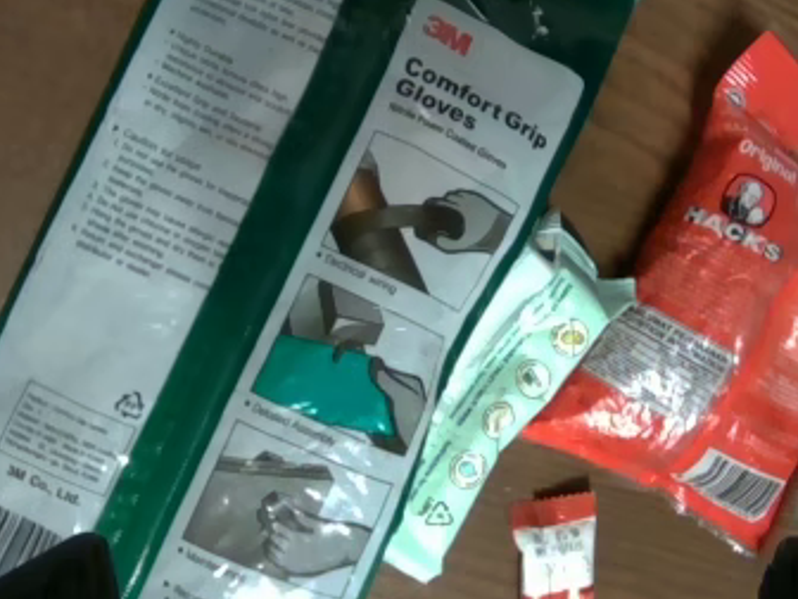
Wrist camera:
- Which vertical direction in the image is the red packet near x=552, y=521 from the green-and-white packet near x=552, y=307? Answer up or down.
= down
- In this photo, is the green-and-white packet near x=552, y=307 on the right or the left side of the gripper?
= right
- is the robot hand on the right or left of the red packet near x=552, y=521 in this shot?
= left
